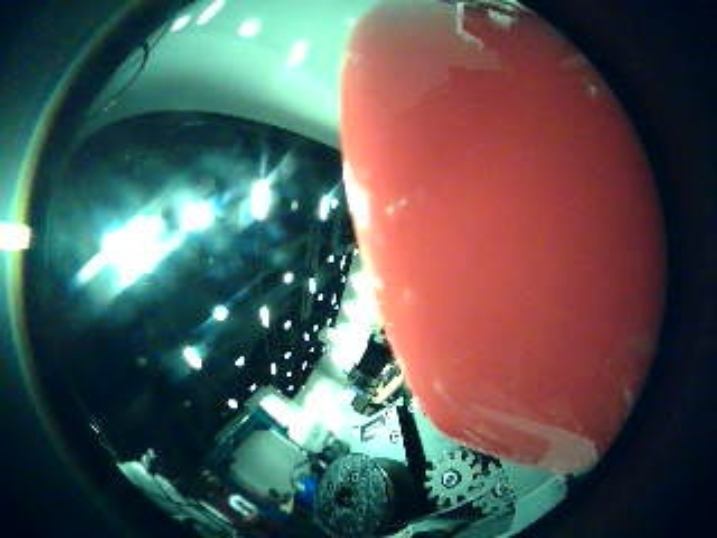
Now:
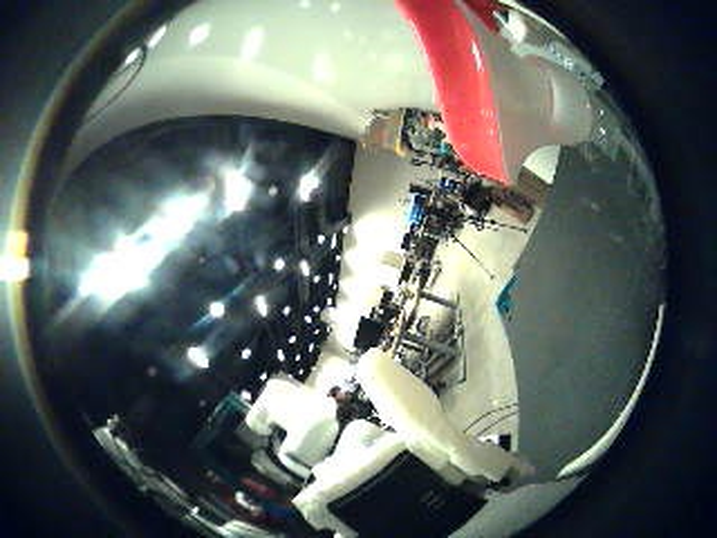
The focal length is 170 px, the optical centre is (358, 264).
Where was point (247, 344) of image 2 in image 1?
[243, 352]
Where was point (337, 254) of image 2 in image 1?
[343, 275]
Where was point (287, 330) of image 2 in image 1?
[284, 345]
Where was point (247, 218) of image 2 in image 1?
[265, 228]
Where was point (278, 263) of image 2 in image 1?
[288, 276]
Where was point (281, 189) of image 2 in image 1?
[300, 205]
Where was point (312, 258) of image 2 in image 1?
[320, 277]
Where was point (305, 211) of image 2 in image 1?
[321, 230]
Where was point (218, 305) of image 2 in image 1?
[222, 309]
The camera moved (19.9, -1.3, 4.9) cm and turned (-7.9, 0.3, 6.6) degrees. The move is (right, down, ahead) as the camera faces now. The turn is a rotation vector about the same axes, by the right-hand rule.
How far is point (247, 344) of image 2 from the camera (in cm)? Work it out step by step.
In image 1: (243, 352)
Lens distortion: too large to triangulate
Estimated depth ~ 341.7 cm
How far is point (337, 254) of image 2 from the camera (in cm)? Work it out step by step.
In image 1: (343, 275)
Lens distortion: small
With the camera's turn undone = (343, 275) rotated by (7.9, -0.3, -6.6) degrees = (342, 253)
Disparity in x = 342 - 337 = 5 px, too small to triangulate
Estimated depth ~ 590.0 cm
